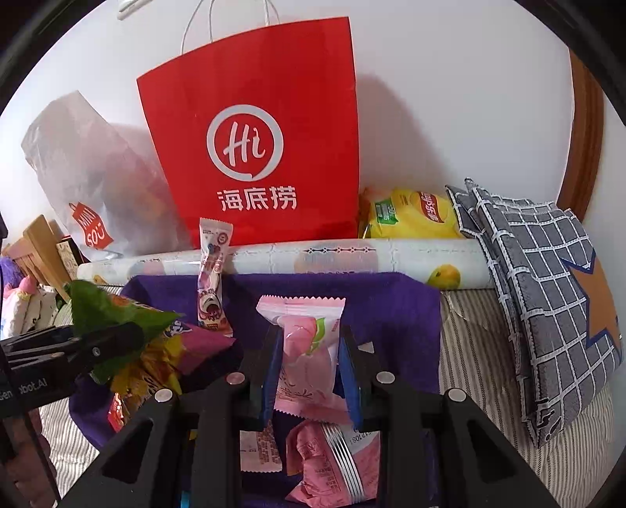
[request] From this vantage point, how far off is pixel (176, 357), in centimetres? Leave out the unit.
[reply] 16.5
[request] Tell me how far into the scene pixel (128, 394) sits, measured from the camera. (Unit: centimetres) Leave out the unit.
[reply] 11.1
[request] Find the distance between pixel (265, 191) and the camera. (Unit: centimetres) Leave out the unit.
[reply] 24.4
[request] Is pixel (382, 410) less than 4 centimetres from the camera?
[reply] No
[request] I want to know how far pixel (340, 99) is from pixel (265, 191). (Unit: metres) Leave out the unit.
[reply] 0.124
